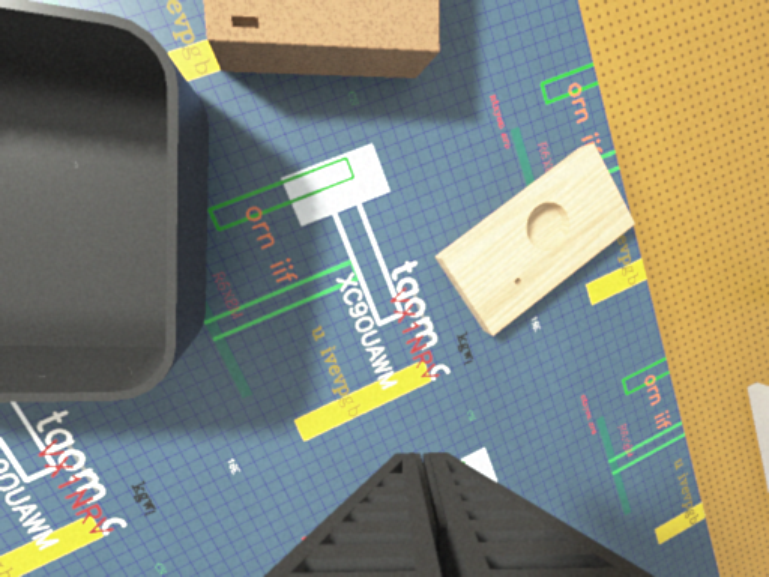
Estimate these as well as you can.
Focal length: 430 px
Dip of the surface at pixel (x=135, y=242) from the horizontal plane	0 deg
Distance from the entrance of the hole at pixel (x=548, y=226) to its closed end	0.9 centimetres
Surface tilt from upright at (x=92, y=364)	0 deg
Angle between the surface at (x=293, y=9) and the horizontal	0 deg
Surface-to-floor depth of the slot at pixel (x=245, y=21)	0.5 centimetres
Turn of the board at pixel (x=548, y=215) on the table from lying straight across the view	35 deg
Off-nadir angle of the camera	15 deg
